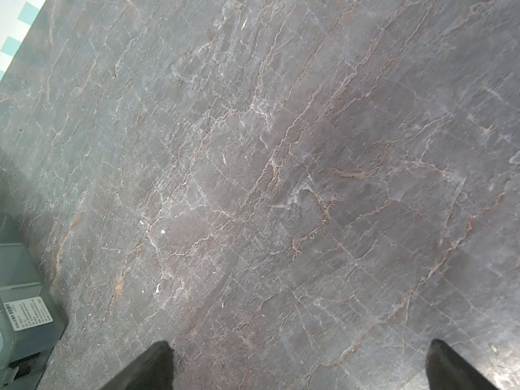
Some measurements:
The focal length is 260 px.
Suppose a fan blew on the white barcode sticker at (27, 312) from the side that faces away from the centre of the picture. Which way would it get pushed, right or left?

right

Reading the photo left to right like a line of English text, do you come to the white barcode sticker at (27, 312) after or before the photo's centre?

before

